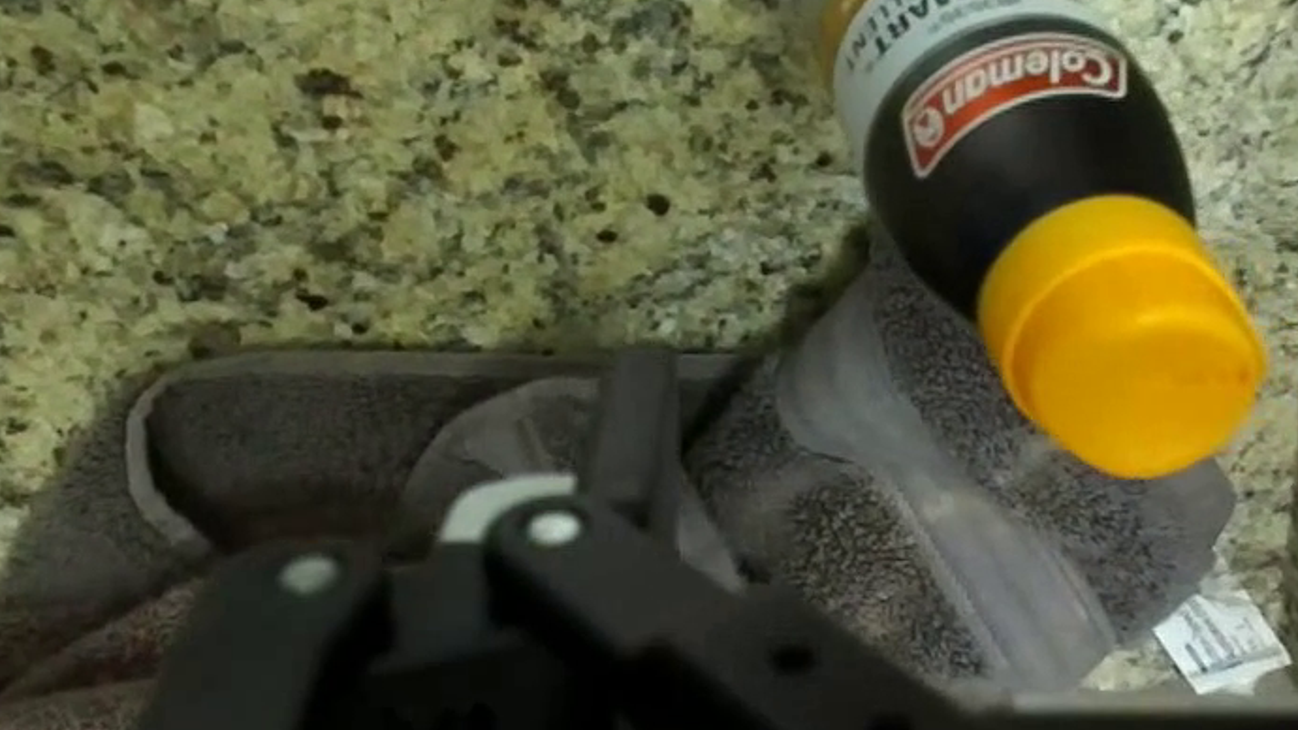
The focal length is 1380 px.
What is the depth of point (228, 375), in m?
0.380
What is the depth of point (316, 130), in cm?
35.0
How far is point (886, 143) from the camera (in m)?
0.217
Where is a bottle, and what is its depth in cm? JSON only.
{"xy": [999, 108], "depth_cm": 20.0}
